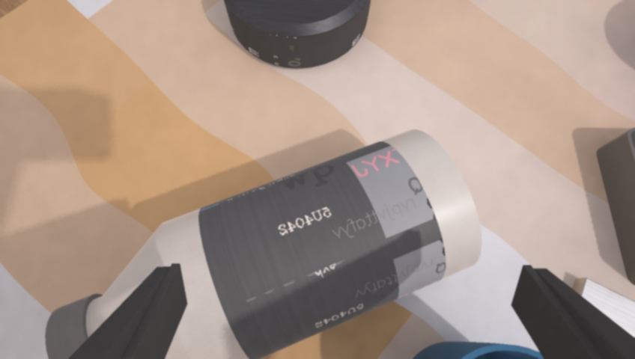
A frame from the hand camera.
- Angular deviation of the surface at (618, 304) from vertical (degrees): 90
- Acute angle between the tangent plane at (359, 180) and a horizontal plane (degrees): 21
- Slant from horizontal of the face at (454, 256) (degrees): 54
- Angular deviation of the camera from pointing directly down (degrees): 20
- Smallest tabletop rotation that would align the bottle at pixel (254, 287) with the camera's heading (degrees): 67
